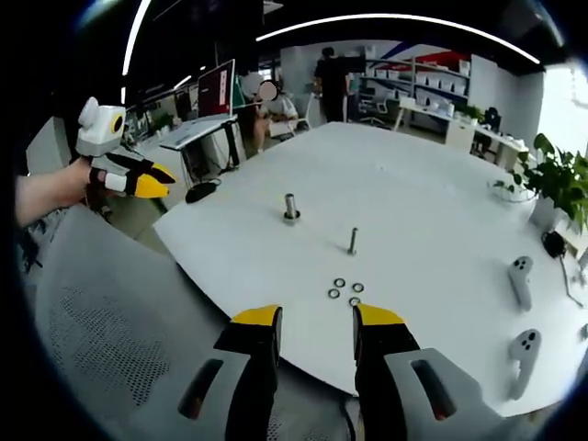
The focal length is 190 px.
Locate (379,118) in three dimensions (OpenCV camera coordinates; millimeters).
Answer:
(1697, -2456, 3931)

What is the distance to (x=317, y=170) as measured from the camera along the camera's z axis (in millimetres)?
586

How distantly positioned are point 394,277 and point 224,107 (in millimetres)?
761

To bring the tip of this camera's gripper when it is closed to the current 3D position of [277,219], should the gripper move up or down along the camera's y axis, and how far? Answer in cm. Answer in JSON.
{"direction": "up", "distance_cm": 6.0}

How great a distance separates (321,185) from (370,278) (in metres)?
0.30

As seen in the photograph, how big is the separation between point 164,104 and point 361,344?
19.808 ft

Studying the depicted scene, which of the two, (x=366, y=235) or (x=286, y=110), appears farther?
(x=286, y=110)

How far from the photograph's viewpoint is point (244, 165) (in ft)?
2.16

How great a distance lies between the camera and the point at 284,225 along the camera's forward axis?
39.9cm

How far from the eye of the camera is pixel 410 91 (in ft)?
11.75

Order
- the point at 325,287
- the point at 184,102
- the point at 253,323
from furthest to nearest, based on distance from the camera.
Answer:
the point at 184,102
the point at 325,287
the point at 253,323

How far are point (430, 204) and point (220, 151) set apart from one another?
2083mm

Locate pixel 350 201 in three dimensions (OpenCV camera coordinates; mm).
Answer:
(99, -46, 450)

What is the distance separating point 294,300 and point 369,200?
0.29m

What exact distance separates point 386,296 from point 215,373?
10.58 inches

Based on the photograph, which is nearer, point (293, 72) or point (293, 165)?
point (293, 165)

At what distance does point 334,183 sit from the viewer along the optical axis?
0.52 m

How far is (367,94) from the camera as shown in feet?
13.21

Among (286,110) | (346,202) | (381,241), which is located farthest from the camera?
(286,110)

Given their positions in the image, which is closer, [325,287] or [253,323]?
[253,323]

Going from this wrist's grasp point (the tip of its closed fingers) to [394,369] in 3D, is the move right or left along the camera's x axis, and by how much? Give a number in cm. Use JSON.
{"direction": "right", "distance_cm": 1.9}

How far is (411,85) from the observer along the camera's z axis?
348.3 centimetres

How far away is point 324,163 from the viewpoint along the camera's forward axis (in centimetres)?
62.2

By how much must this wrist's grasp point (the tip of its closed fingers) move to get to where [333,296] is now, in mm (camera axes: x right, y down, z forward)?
(25, 56, 146)

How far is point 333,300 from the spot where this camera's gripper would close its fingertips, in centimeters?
15.4

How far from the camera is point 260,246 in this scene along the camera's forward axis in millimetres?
359

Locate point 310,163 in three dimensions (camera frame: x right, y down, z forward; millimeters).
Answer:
(9, -194, 629)
